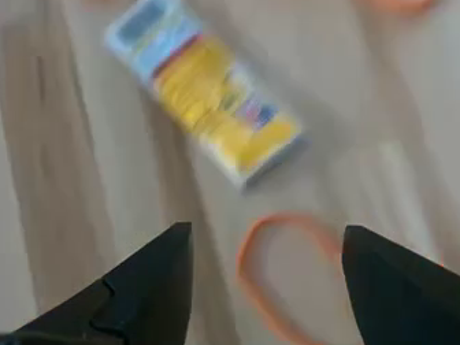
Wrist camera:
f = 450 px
Question: For someone behind the camera facing the same way, is the barcode label at pixel <149, 13> on their left-hand side?
Answer: Yes

Question: In the camera image, with column numbers increasing leftward, does the barcode label at pixel <149, 13> have a smaller or larger column number than the gripper?
Answer: Larger

